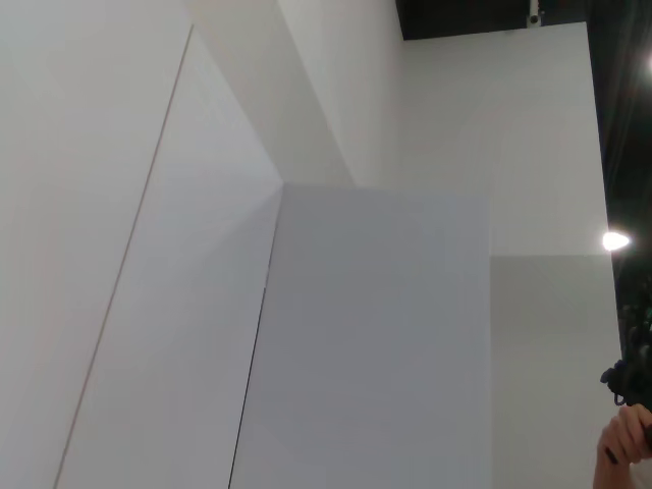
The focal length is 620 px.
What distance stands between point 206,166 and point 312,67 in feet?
2.41

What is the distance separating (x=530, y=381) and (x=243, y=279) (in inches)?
47.64

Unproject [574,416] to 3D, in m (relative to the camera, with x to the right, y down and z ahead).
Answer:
(0.738, 0.491, 1.817)

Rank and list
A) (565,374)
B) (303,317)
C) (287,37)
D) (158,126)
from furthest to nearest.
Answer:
(565,374)
(287,37)
(303,317)
(158,126)

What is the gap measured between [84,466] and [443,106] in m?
2.16

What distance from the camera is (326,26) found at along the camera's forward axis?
167.0 cm

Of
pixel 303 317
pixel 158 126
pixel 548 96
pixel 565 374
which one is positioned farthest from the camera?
pixel 548 96

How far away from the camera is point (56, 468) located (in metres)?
0.59

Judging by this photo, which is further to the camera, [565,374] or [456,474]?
[565,374]

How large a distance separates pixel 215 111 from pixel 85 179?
0.34m

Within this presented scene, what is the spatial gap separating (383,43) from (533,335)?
1249mm

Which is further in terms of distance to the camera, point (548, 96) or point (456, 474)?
point (548, 96)

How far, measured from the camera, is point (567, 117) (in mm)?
2314

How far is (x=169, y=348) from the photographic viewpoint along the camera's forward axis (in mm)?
794

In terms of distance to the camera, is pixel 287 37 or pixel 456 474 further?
pixel 287 37

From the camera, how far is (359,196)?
1196 mm

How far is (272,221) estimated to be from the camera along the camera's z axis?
1.17 metres

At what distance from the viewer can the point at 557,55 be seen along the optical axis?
2473 millimetres

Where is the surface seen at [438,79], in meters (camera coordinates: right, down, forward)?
(0.493, -0.693, 2.580)

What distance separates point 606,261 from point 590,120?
580mm

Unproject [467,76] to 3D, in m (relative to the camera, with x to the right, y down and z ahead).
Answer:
(0.602, -0.695, 2.543)

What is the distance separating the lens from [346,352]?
1.03 m

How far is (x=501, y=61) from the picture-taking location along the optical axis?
253.5cm
